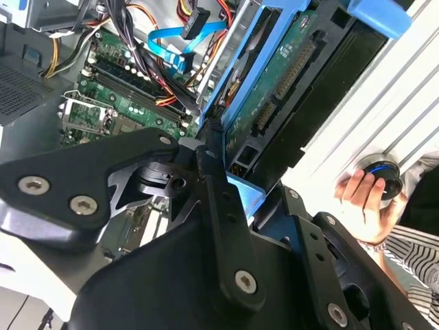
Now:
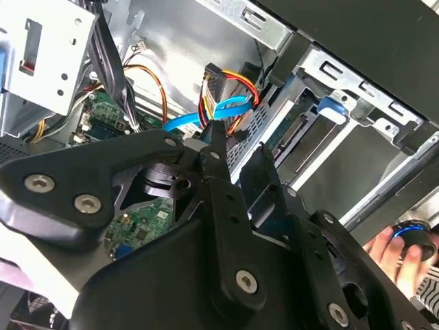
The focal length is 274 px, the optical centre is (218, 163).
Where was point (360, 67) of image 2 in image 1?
out of view
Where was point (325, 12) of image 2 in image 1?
out of view
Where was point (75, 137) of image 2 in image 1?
[83, 71]
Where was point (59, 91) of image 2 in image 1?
out of view
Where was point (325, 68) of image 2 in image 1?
out of view
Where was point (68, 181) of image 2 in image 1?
on the gripper
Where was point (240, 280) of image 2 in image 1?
on the gripper
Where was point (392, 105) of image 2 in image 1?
out of view
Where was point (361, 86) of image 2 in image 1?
out of view
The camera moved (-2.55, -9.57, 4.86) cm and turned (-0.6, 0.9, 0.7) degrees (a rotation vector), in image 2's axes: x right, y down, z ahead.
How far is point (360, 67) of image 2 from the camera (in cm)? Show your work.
In image 1: out of view, so can't triangulate
Estimated depth ≈ 13.1 cm
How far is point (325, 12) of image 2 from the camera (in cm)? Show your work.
In image 1: out of view, so can't triangulate
Estimated depth ≈ 11.9 cm
